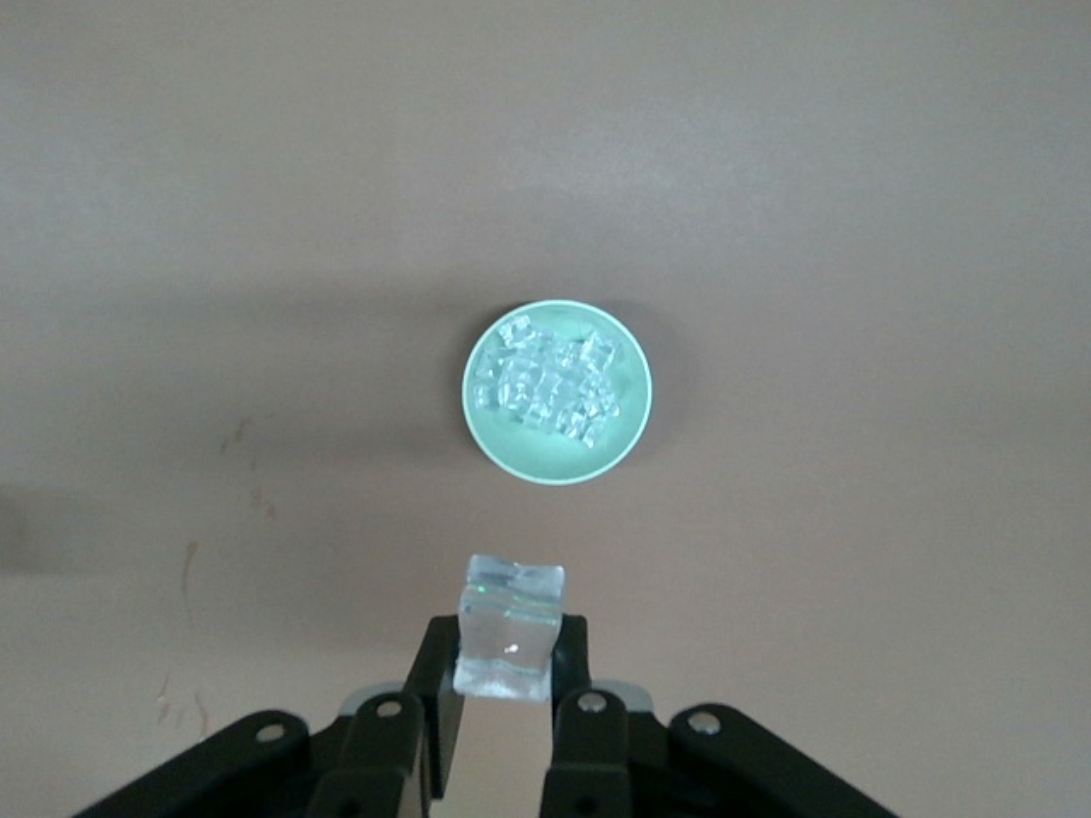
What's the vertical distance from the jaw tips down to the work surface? 0.365 m
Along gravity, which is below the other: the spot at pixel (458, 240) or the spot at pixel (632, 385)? the spot at pixel (458, 240)
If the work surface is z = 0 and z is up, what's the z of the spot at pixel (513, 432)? 0.025 m
